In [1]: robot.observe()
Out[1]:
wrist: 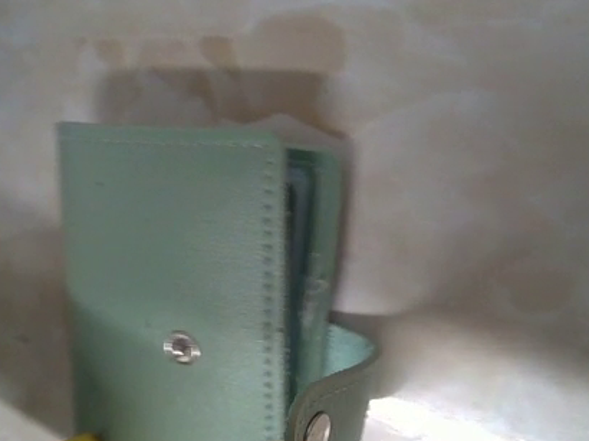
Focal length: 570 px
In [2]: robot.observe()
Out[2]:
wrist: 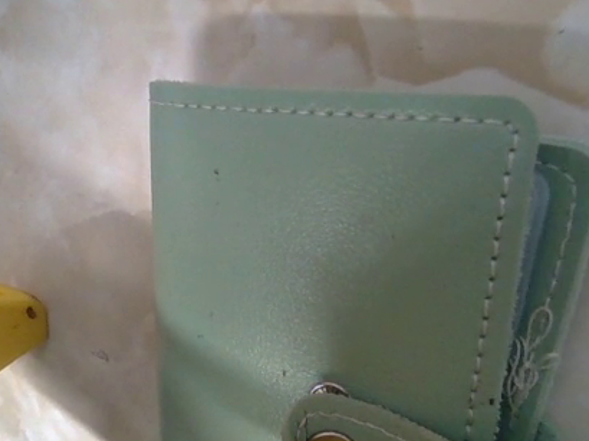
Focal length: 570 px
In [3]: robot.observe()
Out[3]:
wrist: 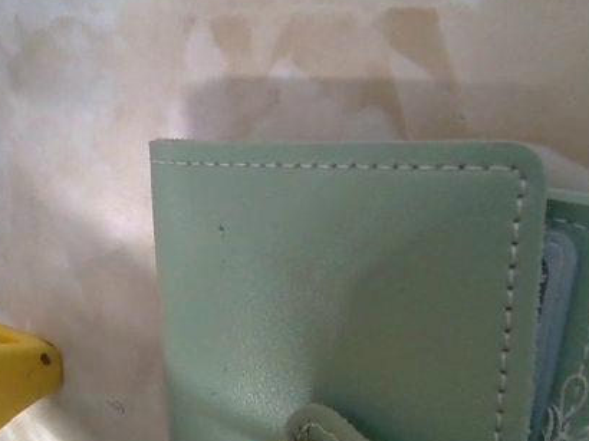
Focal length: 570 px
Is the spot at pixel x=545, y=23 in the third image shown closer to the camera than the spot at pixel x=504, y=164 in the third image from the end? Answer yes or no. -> Yes
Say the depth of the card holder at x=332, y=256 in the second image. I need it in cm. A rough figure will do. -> 9
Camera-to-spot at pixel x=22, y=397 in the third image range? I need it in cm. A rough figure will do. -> 16
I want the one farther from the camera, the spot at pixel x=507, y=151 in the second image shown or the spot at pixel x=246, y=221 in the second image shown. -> spot at pixel x=246, y=221 in the second image shown
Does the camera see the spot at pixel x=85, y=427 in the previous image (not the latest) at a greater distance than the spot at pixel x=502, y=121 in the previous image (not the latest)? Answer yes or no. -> Yes
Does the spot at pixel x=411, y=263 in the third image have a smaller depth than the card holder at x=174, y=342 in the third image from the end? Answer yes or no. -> Yes
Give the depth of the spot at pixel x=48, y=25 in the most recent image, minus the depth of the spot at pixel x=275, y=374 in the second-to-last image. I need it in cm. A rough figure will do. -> 4
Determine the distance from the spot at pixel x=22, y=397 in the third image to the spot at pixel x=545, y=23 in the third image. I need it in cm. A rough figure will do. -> 16
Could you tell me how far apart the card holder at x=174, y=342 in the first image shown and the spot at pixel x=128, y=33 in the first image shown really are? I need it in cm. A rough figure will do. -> 9
